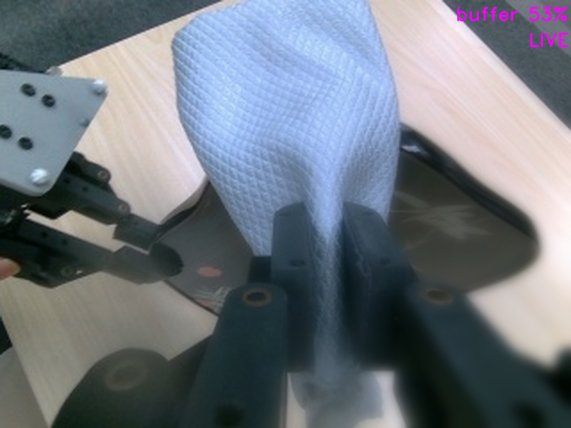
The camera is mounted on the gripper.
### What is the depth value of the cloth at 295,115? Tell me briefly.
The camera is 10.0 cm from the cloth at 295,115.

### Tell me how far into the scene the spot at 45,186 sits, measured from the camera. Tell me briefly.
About 13.9 cm.

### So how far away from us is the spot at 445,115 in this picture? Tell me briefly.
It's about 43.4 cm away.

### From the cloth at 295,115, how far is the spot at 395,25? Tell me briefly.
44.6 cm or so.

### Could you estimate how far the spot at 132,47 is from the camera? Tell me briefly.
That's 43.1 cm.

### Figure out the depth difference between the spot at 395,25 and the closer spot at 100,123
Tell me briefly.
Around 7.7 cm deeper.

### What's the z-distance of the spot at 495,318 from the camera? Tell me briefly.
Somewhere near 36.1 cm.

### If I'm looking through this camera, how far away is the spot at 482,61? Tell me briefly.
Estimated at 46.5 cm.

